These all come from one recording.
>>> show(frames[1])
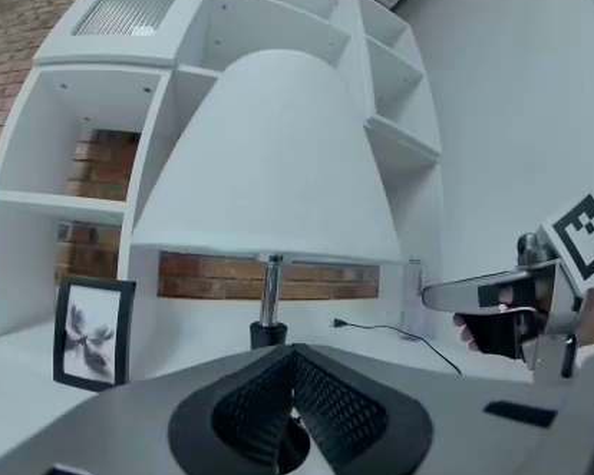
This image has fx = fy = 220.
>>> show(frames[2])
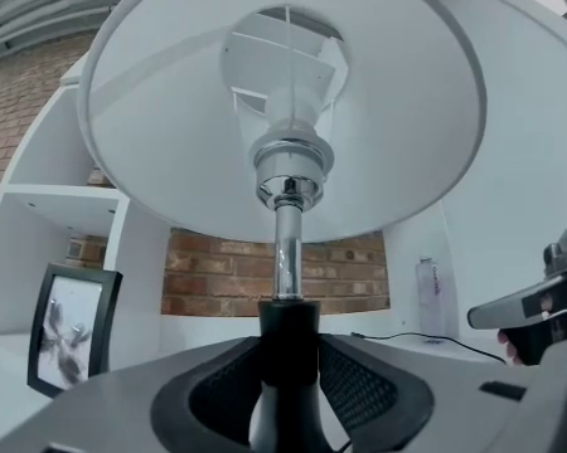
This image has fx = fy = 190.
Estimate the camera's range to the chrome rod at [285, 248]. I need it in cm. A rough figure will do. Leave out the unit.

11

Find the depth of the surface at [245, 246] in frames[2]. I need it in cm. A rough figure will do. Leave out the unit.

55

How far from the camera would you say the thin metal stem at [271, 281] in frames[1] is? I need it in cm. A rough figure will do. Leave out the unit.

19

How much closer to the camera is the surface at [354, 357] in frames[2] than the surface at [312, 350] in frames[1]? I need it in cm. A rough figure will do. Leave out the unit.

3

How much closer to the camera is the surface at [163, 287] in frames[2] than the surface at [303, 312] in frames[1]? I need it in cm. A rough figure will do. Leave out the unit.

17

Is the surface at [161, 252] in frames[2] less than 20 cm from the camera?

no

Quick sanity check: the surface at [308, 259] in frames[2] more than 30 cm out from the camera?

yes

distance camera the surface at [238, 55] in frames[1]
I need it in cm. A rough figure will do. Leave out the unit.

54

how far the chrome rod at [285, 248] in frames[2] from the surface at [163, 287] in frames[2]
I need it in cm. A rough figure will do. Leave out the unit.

47

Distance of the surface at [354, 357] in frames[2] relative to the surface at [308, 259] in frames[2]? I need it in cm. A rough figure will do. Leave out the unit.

54

